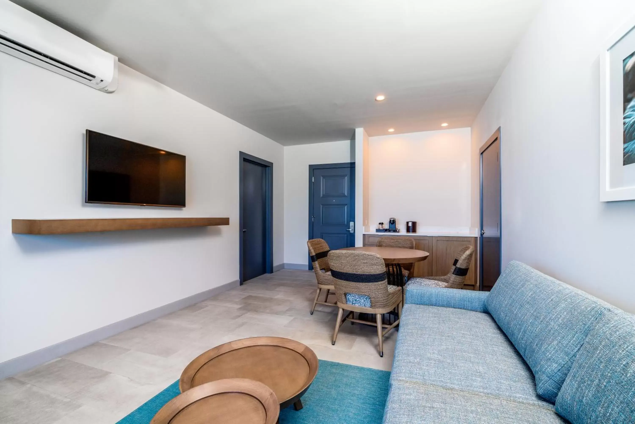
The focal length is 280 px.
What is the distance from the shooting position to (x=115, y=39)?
245 cm

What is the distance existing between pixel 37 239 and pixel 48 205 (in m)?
0.29

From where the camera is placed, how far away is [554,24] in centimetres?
186

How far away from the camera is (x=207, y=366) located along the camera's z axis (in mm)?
1508

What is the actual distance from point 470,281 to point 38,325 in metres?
5.30

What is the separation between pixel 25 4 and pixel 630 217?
3.93m

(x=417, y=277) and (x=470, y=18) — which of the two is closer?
(x=470, y=18)

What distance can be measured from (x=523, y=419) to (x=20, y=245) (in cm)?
329

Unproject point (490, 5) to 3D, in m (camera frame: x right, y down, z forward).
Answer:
(1.28, -1.53, 2.05)

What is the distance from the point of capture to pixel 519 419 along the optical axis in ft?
3.25

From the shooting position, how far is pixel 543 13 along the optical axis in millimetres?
2014

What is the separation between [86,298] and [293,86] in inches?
121

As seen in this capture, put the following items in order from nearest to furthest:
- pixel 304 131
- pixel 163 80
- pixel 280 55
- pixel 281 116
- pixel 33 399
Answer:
1. pixel 33 399
2. pixel 280 55
3. pixel 163 80
4. pixel 281 116
5. pixel 304 131

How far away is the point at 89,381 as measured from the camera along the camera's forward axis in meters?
2.00

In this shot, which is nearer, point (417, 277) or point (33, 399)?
point (33, 399)

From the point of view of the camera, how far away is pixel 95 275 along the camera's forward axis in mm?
2639

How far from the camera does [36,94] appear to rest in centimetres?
223

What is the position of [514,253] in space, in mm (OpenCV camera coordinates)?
(1863, 395, 2607)

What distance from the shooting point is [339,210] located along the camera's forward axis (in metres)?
5.88

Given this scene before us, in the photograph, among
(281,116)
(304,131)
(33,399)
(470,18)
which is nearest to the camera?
(33,399)

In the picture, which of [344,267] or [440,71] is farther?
[440,71]

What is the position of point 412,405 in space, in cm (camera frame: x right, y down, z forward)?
(37, 75, 107)

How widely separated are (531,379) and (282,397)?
3.64ft
